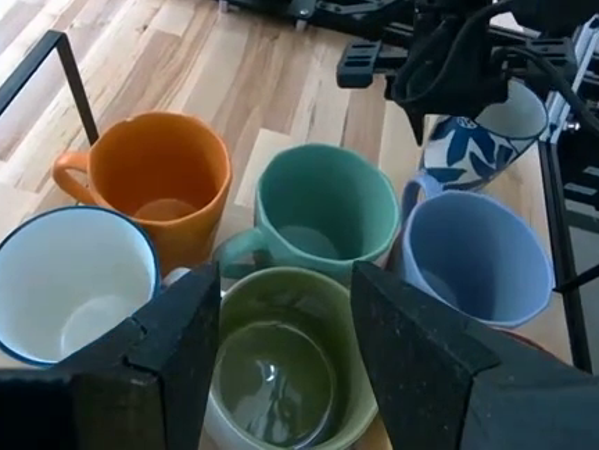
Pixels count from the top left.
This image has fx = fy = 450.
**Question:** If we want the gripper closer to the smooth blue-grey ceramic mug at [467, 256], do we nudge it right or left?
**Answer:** Right

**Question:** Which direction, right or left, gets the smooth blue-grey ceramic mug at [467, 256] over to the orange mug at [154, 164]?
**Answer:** Left

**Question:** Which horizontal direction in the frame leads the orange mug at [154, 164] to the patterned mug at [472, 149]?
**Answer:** Right

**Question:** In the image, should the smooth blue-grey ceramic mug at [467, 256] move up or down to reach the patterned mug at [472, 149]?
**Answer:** Up

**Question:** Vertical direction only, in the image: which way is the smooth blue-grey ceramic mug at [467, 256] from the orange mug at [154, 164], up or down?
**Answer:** Down

